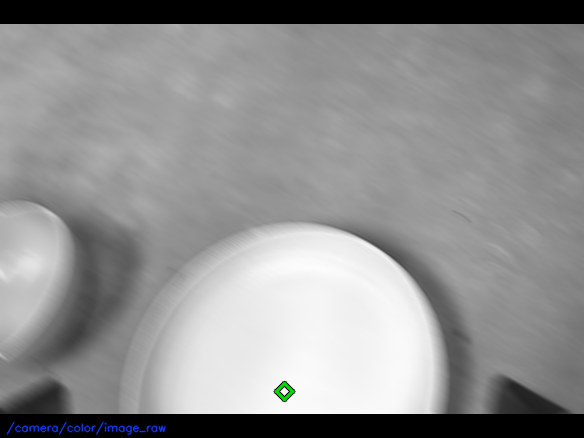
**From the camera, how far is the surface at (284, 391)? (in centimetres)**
35.9cm

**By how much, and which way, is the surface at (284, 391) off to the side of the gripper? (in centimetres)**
0.3cm to the right

